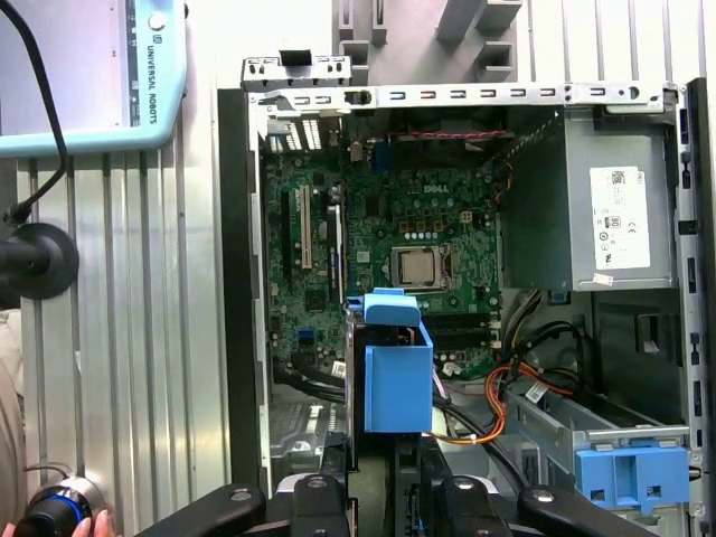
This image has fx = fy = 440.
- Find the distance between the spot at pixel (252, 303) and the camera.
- 313 mm
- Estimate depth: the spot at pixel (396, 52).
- 486 mm
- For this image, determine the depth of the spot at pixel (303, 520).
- 90 mm
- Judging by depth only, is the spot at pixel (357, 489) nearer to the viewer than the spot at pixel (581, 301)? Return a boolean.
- true
